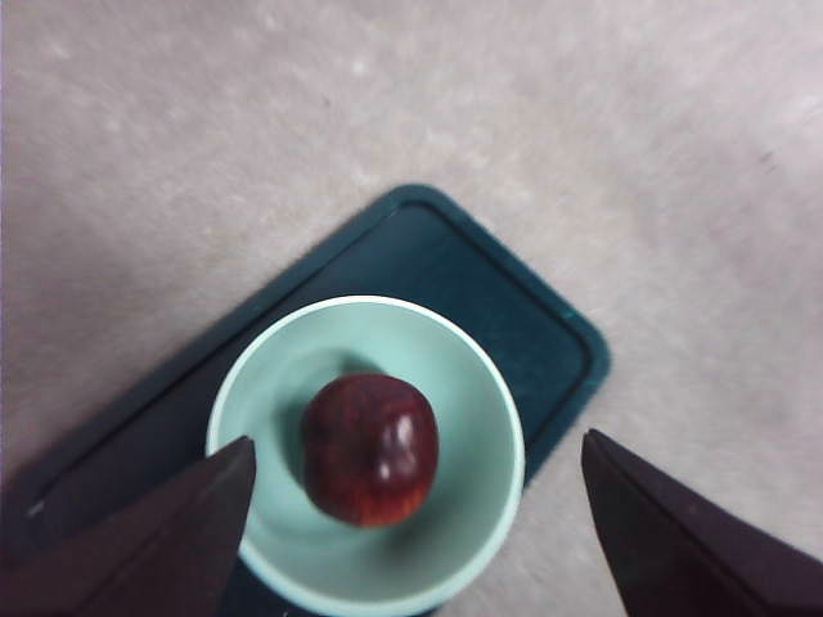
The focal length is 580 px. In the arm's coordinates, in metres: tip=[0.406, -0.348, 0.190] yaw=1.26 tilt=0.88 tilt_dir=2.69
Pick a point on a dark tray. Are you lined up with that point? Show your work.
Dark tray: pixel (437, 251)
Spot straight below the gripper: (366, 546)
Offset right in the image ≈ 0.034 m
Offset up in the image ≈ 0.159 m
Image right, in the arm's axes = (cos(yaw), sin(yaw)) = (cos(1.26), sin(1.26)) = (0.306, 0.952)
Image up, in the arm's axes = (-sin(yaw), cos(yaw)) = (-0.952, 0.306)
Move = offset right * image right + offset up * image up = 0.034 * (0.306, 0.952) + 0.159 * (-0.952, 0.306) = (-0.141, 0.081) m
Goal = tip + move = (0.406, -0.348) + (-0.141, 0.081) = (0.265, -0.267) m
Length of the move = sqrt((-0.141)^2 + 0.081^2) = 0.163 m
Lined up (within 0.02 m)? 0.163 >= 0.02, so no
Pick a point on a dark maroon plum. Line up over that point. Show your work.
Dark maroon plum: pixel (370, 447)
Spot straight below the gripper: (366, 546)
Offset right in the image ≈ -0.004 m
Offset up in the image ≈ 0.031 m
Image right, in the arm's axes = (cos(yaw), sin(yaw)) = (cos(1.26), sin(1.26)) = (0.306, 0.952)
Image up, in the arm's axes = (-sin(yaw), cos(yaw)) = (-0.952, 0.306)
Move = offset right * image right + offset up * image up = -0.004 * (0.306, 0.952) + 0.031 * (-0.952, 0.306) = (-0.031, 0.006) m
Goal = tip + move = (0.406, -0.348) + (-0.031, 0.006) = (0.375, -0.342) m
Length of the move = sqrt((-0.031)^2 + 0.006^2) = 0.032 m
Lined up to begin with (within 0.02 m)? 0.032 >= 0.02, so no
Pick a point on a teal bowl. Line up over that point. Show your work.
Teal bowl: pixel (479, 373)
Spot straight below the gripper: (366, 546)
Offset right in the image ≈ 0.042 m
Offset up in the image ≈ 0.067 m
Image right, in the arm's axes = (cos(yaw), sin(yaw)) = (cos(1.26), sin(1.26)) = (0.306, 0.952)
Image up, in the arm's axes = (-sin(yaw), cos(yaw)) = (-0.952, 0.306)
Move = offset right * image right + offset up * image up = 0.042 * (0.306, 0.952) + 0.067 * (-0.952, 0.306) = (-0.051, 0.060) m
Goal = tip + move = (0.406, -0.348) + (-0.051, 0.060) = (0.355, -0.288) m
Length of the move = sqrt((-0.051)^2 + 0.060^2) = 0.079 m
Lined up to begin with (within 0.02 m)? 0.079 >= 0.02, so no
